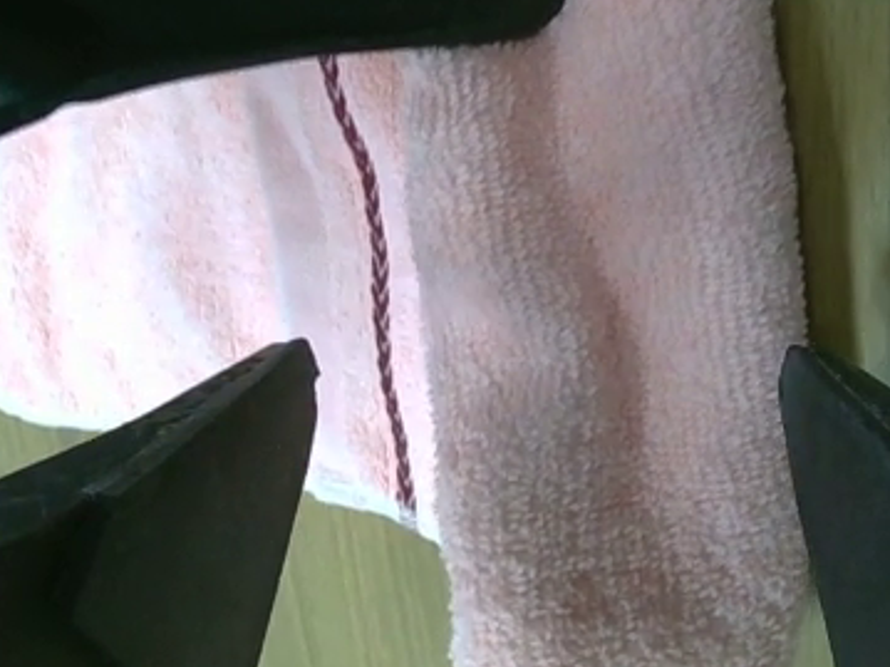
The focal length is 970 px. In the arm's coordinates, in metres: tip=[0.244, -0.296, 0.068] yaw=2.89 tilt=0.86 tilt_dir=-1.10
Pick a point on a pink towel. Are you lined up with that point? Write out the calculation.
Pink towel: pixel (531, 244)
Going straight down, the gripper lands at: (621, 325)
Offset right in the picture ≈ -0.014 m
Offset up in the picture ≈ 0.014 m
Picture right, in the arm's axes = (cos(yaw), sin(yaw)) = (cos(2.89), sin(2.89)) = (-0.969, 0.249)
Picture up, in the arm's axes = (-sin(yaw), cos(yaw)) = (-0.249, -0.969)
Move = offset right · picture right + offset up · picture up = -0.014 · (-0.969, 0.249) + 0.014 · (-0.249, -0.969) = (0.010, -0.017) m
Target = tip + move = (0.244, -0.296) + (0.010, -0.017) = (0.254, -0.313) m
Distance to move = √(0.010² + (-0.017)²) = 0.01972 m
Lined up (within 0.02 m)? 0.01972 < 0.02, so yes
